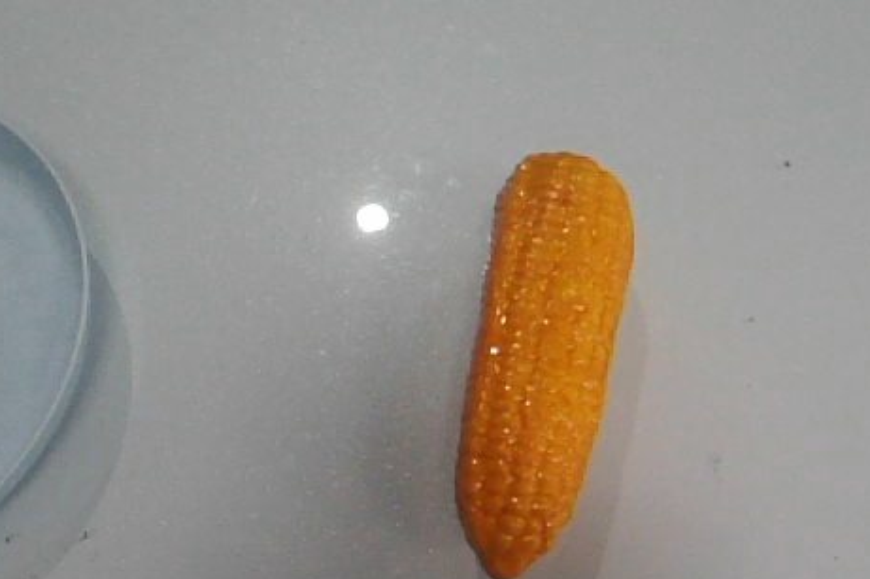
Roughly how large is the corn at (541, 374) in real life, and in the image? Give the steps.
Physical size ~ 13.3 cm
Edges: (508, 577), (577, 155)
Apparent size = sqrt((577 - 508)**2 + (577 - 155)**2) = 428 px
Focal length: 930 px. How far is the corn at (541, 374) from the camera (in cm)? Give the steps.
Depth = focal length * physical size / apparent size = 930 * 13.3 / 428 = 28.9 cm
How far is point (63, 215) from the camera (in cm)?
32.2
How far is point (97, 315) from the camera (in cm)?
31.5
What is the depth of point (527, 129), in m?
0.34
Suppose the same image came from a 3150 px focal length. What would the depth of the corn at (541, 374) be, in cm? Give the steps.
Depth = focal length * physical size / apparent size = 3150 * 13.3 / 428 = 97.9 cm
